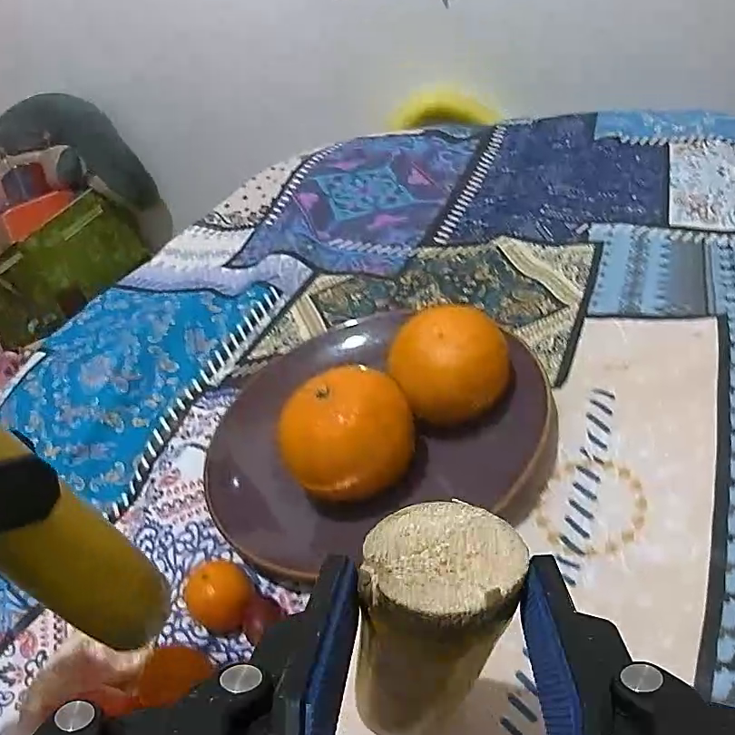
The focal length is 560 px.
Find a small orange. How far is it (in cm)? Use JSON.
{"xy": [447, 354], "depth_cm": 27.8}
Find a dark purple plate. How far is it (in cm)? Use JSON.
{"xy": [493, 464], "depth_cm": 27.2}
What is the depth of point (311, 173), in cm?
57.5
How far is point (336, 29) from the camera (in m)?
1.091
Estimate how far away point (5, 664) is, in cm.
22.9
